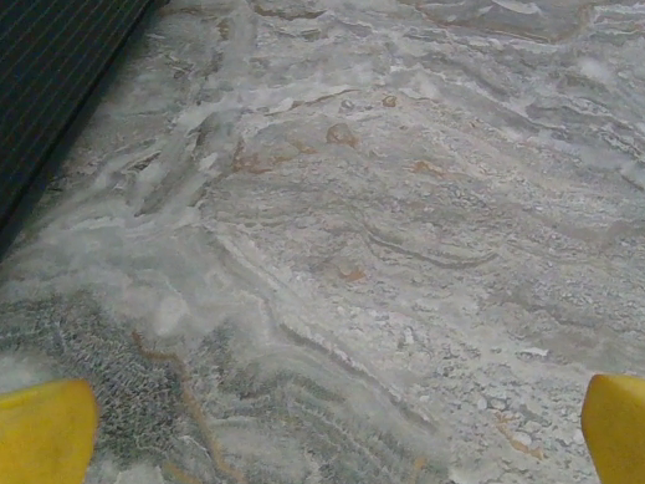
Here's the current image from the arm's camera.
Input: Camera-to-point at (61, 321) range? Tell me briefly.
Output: Roughly 174 millimetres.
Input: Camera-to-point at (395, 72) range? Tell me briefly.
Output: Roughly 252 millimetres.
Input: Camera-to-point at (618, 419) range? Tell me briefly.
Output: Roughly 83 millimetres.
